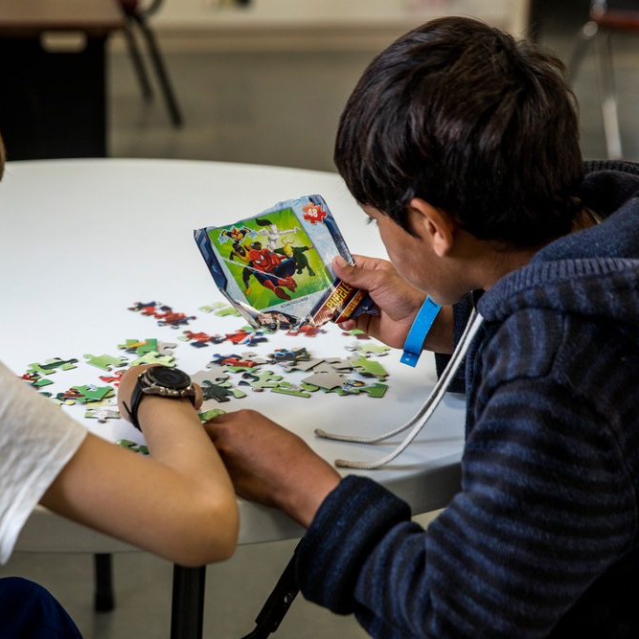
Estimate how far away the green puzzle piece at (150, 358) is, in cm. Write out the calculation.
Opposite edges: (133, 360), (175, 360)
Actual size: about 5.0 cm
Size in pixels = 175 - 133 = 42 px
Focal length: about 1010 px
Depth = focal length * actual size / size in pixels = 1010 * 5.0 / 42 = 120.2 cm
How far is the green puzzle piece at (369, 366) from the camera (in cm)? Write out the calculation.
Opposite edges: (351, 363), (387, 373)
Actual size: about 4.5 cm
Size in pixels = sqrt((387 - 351)^2 + (373 - 363)^2) = 37 px
Depth = focal length * actual size / size in pixels = 1010 * 4.5 / 37 = 122.8 cm
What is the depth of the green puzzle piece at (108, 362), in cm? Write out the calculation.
Opposite edges: (86, 362), (128, 362)
Actual size: about 4.9 cm
Size in pixels = 128 - 86 = 42 px
Depth = focal length * actual size / size in pixels = 1010 * 4.9 / 42 = 117.8 cm
